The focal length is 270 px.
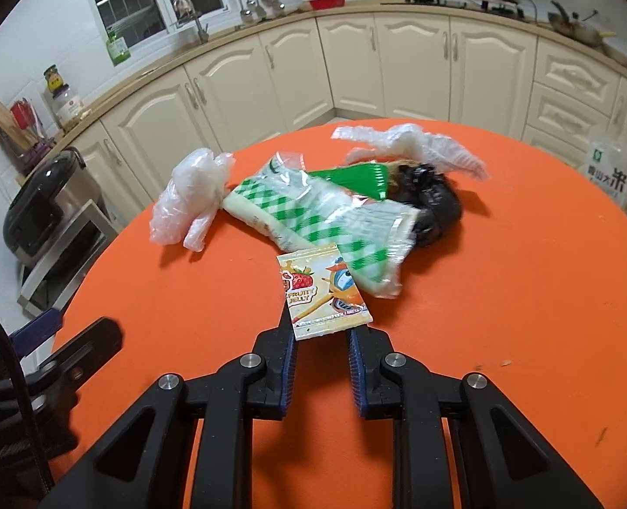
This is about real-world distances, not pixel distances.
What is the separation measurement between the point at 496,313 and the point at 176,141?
129.0cm

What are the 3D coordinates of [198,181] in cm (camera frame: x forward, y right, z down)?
(17.4, -8.2, -5.1)

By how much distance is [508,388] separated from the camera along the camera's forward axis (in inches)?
3.52

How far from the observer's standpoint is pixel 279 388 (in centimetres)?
7.5

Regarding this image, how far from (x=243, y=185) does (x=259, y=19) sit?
6.605ft

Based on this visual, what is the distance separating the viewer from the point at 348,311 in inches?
4.09

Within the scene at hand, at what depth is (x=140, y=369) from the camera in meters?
0.132

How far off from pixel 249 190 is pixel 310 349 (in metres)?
0.118

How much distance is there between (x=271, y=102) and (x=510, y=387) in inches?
60.93

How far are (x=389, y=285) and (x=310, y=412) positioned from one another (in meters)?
0.069

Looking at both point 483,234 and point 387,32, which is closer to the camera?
point 483,234

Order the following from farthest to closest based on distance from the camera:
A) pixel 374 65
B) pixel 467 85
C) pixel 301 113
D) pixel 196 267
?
pixel 301 113, pixel 374 65, pixel 467 85, pixel 196 267

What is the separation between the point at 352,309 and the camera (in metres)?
0.104

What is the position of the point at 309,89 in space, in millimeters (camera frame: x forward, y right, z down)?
(1434, -30, -1018)

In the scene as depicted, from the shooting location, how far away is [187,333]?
0.143 metres

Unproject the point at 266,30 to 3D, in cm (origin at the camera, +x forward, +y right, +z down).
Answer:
(102.4, -25.3, -116.0)

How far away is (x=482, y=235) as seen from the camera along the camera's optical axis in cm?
14.2

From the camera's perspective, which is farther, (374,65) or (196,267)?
(374,65)

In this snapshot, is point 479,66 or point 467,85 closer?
point 479,66

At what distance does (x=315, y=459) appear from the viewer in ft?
0.307

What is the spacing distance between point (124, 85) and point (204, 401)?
5.771 feet

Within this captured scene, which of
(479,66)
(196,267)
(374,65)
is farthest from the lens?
(374,65)

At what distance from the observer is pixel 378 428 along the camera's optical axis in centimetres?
9.6
